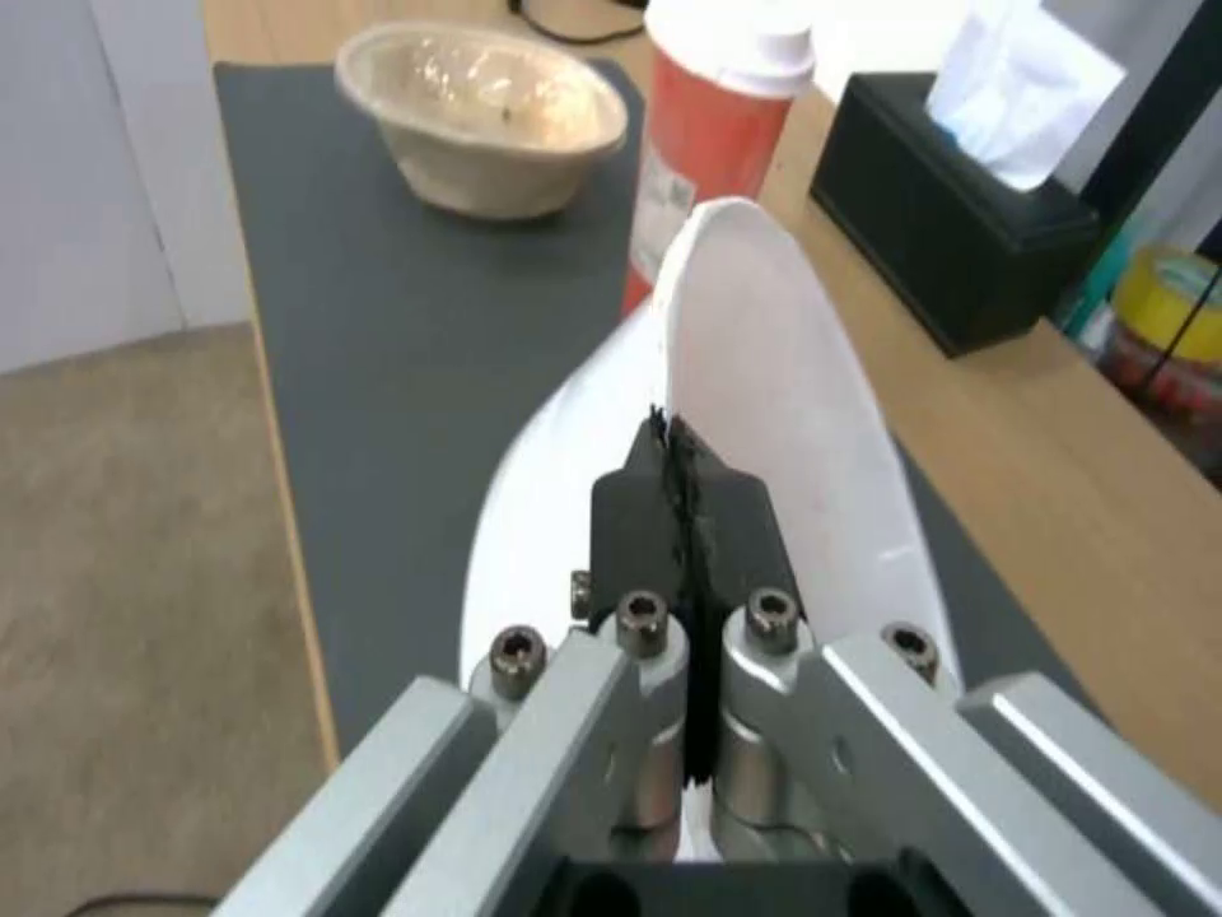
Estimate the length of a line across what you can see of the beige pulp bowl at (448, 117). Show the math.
True size ≈ 19.3 cm
Opposite edges: (350, 101), (623, 146)
Apparent size = sqrt((623 - 350)^2 + (146 - 101)^2) = 277 px
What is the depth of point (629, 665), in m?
0.08
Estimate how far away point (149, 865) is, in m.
0.83
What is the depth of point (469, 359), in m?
0.41
